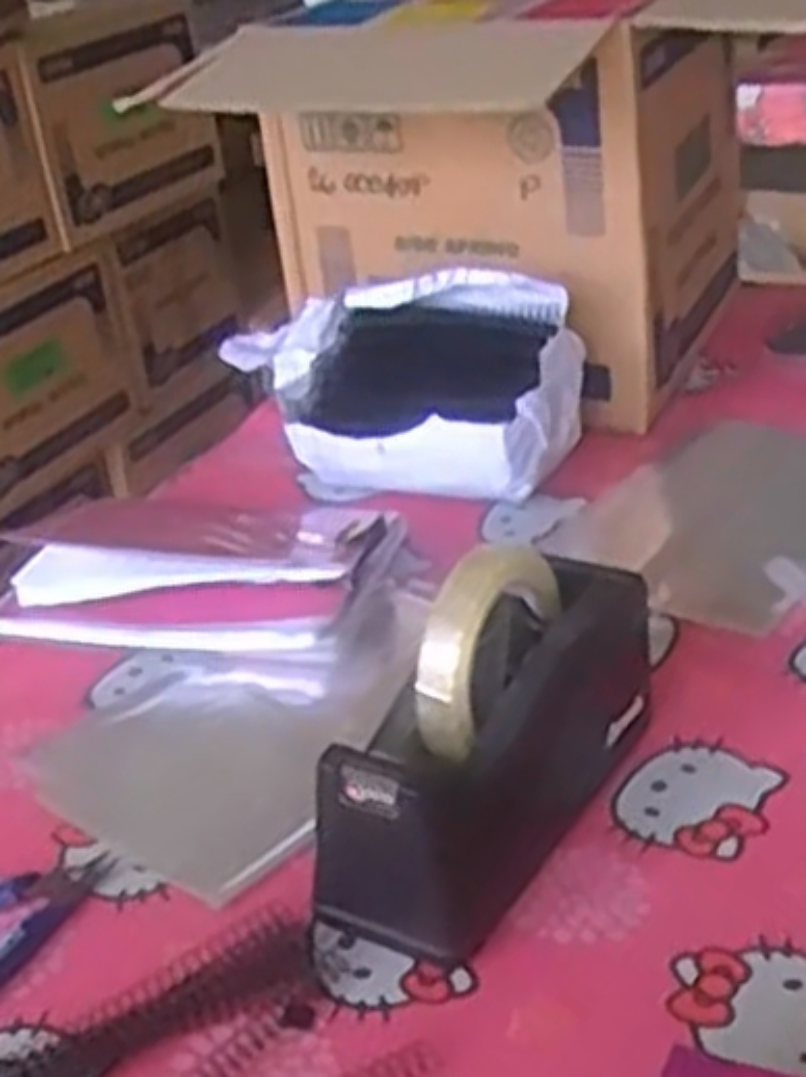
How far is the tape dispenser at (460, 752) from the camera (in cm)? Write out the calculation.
Edge pixels: (613, 568), (356, 934)
Actual size ~ 20.3 cm
Size in the image = sqrt((613 - 356)**2 + (934 - 568)**2) = 447 px
Focal length ~ 1460 px
Distance from the camera = focal length * actual size / size in the image = 1460 * 20.3 / 447 = 66.3 cm
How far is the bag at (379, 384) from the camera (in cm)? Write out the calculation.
Edge pixels: (218, 356), (584, 356)
Actual size ~ 25.4 cm
Size in the image = 584 - 218 = 366 px
Distance from the camera = focal length * actual size / size in the image = 1460 * 25.4 / 366 = 101.3 cm
